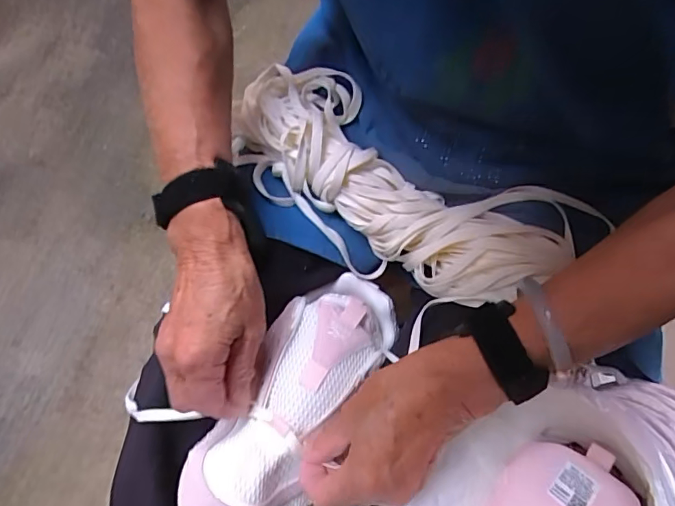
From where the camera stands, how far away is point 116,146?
910mm

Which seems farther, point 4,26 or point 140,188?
point 4,26

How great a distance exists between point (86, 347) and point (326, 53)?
0.591 meters

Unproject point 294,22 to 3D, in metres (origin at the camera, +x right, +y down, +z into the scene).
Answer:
(-0.093, -0.515, 1.114)

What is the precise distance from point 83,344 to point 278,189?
1.739 ft

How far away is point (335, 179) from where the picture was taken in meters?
0.391

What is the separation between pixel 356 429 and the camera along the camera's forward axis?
28.6cm

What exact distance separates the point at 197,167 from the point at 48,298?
0.603 m

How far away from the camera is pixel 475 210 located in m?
0.383

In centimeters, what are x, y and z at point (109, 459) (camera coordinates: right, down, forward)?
(-32.0, 29.2, 70.2)

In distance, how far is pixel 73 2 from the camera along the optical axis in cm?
106.5

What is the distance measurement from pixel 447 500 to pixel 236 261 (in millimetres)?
214

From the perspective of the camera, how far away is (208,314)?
0.312m

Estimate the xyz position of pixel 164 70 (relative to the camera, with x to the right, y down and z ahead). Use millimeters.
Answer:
(-113, -120, 336)

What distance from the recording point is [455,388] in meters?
0.268

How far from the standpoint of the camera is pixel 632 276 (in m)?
0.238

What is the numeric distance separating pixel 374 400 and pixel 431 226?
6.17 inches

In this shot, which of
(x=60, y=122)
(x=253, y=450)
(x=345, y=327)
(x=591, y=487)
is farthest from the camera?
(x=60, y=122)

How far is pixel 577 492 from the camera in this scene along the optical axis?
0.287 metres

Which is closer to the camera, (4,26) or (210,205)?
(210,205)

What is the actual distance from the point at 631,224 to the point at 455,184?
158 mm

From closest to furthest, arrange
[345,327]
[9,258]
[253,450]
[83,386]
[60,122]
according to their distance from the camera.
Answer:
[253,450]
[345,327]
[83,386]
[9,258]
[60,122]

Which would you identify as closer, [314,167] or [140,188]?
[314,167]
